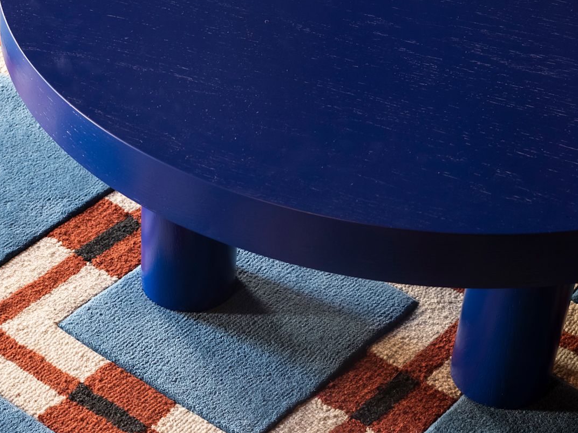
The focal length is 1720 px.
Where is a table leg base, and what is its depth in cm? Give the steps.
Position in the image: (508, 343)
Edges: (476, 401), (539, 288)
Size in pixels = √((539 - 476)² + (401 - 288)²) = 129 px
True size ≈ 13.0 cm
Depth = focal length × true size / size in pixels = 1720 × 13.0 / 129 = 173.3 cm
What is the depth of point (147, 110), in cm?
147.0
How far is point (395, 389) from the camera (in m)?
1.81
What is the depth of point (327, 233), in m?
1.40
